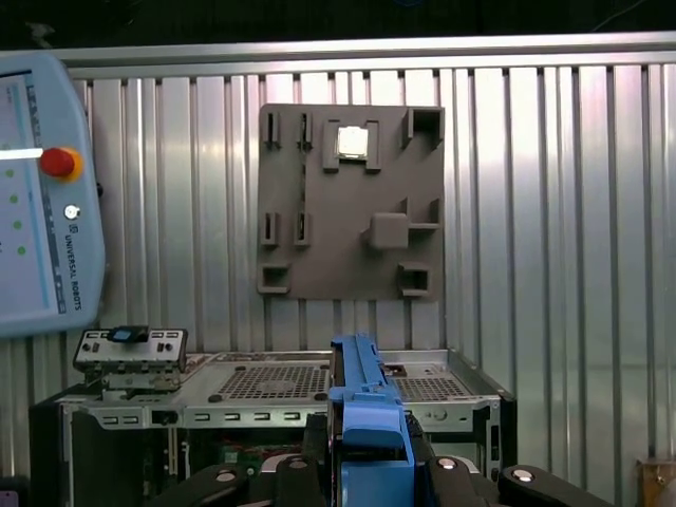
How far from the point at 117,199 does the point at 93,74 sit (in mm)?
146

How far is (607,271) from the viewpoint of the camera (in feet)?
1.548

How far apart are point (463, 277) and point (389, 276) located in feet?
0.278

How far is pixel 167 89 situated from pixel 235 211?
0.161m

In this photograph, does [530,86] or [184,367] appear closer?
[184,367]

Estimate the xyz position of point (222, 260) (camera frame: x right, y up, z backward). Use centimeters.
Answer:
(-13.1, -0.2, -47.3)

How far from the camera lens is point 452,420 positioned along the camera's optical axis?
0.999 feet

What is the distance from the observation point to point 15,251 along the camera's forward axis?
445 millimetres

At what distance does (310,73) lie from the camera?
1.555ft

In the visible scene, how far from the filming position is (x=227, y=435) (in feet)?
1.047

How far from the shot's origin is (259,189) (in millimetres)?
466

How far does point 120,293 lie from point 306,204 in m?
0.236

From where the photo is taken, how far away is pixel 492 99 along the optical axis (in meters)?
0.472

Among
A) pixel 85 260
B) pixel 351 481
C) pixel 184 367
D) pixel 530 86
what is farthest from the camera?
pixel 530 86

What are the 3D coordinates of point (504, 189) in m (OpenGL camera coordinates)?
(0.189, 0.078, -0.472)

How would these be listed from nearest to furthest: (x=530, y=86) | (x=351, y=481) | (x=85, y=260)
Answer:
(x=351, y=481) < (x=85, y=260) < (x=530, y=86)

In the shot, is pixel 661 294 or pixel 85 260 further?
pixel 661 294

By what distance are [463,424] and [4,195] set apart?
0.507 metres

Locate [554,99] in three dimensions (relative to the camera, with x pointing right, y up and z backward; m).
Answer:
(0.246, 0.181, -0.472)

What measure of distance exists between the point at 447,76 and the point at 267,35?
0.997 metres

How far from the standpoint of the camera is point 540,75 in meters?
0.476

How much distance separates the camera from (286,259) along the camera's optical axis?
465 mm
